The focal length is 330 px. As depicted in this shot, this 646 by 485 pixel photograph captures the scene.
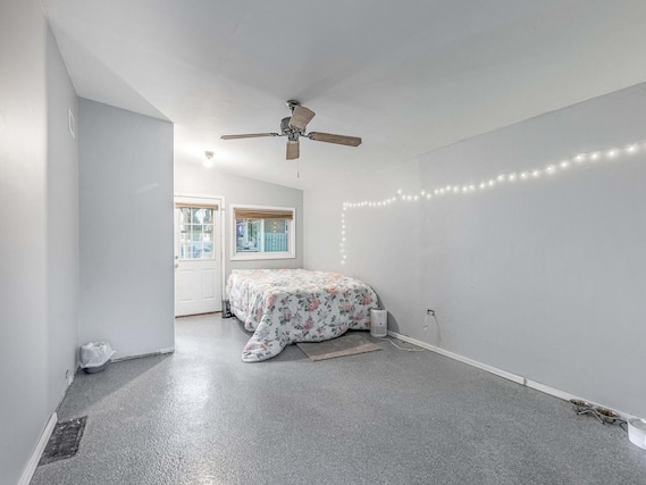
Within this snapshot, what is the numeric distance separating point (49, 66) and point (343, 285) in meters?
3.42

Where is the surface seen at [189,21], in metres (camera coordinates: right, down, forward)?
(-0.77, -1.27, 1.90)

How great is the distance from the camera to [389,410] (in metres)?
2.36

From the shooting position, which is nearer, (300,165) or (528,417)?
(528,417)

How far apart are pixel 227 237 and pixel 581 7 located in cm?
506

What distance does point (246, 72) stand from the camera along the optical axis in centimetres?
237

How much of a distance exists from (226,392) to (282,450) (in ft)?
3.02

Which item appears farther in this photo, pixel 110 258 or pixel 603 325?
pixel 110 258

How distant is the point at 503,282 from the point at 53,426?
11.7 feet

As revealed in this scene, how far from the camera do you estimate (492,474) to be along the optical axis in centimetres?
171

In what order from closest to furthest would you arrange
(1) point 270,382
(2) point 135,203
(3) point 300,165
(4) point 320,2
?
(4) point 320,2 → (1) point 270,382 → (2) point 135,203 → (3) point 300,165

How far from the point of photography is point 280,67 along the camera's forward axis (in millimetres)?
2268

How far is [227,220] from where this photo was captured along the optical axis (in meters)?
5.60

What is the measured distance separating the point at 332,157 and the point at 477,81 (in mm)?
2168

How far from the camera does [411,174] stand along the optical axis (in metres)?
3.89

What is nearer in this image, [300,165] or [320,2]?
[320,2]

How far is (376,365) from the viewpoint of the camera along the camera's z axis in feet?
10.6

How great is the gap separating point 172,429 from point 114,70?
2.70 metres

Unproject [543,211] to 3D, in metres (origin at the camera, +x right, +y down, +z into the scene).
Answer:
(1.79, -0.25, 2.63)

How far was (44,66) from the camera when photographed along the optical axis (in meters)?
2.13

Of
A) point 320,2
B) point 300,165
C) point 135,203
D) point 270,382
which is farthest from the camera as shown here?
point 300,165

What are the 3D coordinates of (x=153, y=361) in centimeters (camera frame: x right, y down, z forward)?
(-170, 120, 334)

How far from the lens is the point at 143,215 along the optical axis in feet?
11.2
